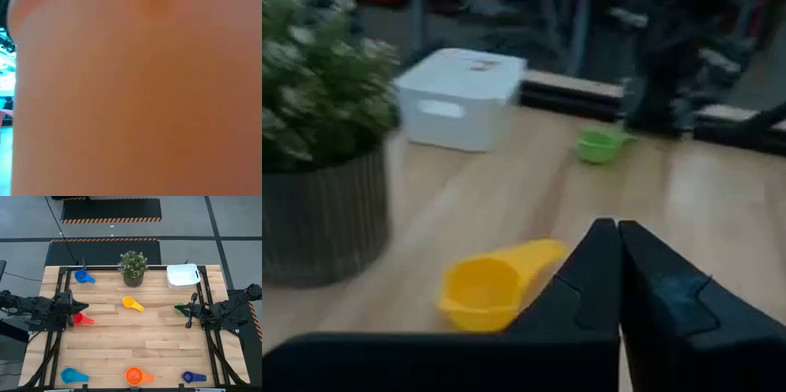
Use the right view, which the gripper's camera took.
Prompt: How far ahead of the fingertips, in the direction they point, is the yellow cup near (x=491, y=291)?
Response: Looks like 24.5 cm.

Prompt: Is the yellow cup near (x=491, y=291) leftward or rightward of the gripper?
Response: Left.

